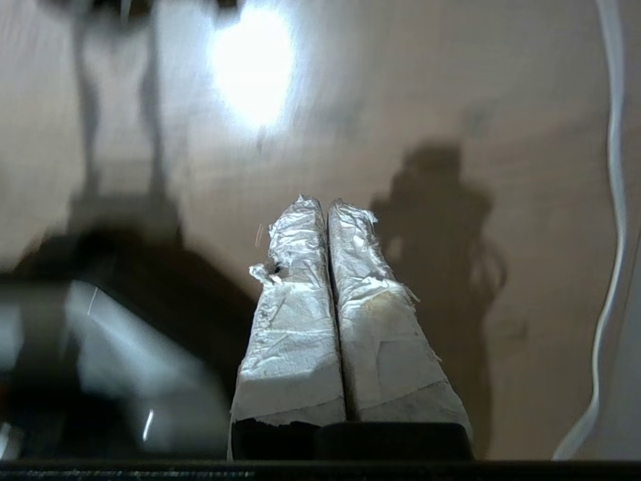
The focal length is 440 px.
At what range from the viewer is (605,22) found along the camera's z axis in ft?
1.780

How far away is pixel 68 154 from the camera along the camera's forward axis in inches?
23.24

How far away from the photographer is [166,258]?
0.638 metres

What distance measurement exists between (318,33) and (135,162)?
303mm

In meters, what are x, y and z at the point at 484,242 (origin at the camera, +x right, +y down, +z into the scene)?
(0.228, 0.003, 0.630)

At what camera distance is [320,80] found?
564 millimetres

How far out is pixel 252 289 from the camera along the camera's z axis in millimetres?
651

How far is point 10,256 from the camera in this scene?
25.08 inches

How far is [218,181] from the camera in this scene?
604mm

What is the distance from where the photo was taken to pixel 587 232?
62.5 cm

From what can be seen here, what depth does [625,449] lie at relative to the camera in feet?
2.388

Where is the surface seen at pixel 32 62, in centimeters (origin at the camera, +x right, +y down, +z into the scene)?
(-38.9, -24.0, 55.3)

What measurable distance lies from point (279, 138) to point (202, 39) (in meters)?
0.159

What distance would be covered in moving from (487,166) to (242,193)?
0.333m

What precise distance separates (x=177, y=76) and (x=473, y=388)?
64.6 cm

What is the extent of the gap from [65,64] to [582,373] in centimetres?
88.1

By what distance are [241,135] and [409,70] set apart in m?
0.232

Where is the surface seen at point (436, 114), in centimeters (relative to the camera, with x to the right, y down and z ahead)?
(14.8, -16.2, 57.6)
